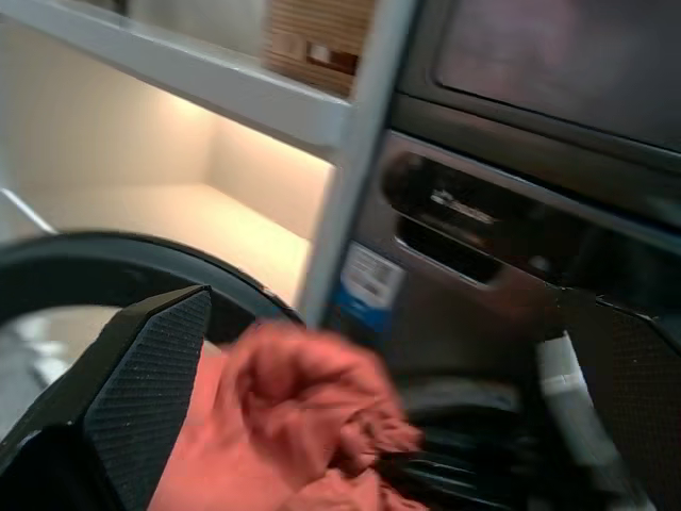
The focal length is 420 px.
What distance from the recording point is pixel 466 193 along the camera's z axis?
1.080ft

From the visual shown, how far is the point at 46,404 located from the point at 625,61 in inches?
13.15

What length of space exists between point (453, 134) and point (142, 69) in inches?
13.42

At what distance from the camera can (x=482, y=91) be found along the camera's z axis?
30.9 cm

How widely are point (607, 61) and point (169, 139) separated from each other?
84.7 cm

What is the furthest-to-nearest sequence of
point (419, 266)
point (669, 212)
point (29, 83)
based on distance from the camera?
point (29, 83) → point (419, 266) → point (669, 212)

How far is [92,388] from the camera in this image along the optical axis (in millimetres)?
65

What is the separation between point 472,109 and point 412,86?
56 mm

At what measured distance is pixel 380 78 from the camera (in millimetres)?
343

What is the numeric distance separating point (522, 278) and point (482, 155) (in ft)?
0.326

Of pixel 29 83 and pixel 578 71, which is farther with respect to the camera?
pixel 29 83

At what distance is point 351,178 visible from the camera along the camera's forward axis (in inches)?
14.59

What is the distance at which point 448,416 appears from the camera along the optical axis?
392mm

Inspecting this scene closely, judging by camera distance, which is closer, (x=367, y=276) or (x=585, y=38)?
(x=585, y=38)

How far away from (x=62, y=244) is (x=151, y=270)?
0.239 feet

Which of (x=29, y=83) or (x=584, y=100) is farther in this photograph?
(x=29, y=83)

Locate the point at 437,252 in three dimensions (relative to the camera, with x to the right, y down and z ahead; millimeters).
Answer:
(87, -6, 353)

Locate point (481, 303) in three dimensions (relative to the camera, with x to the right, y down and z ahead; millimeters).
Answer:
(121, 37, 342)

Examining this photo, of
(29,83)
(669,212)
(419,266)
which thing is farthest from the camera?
(29,83)

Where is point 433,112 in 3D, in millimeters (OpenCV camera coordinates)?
(79, -119, 333)

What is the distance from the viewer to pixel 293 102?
0.339 metres

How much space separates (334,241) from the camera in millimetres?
401

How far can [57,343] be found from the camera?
12.64 inches
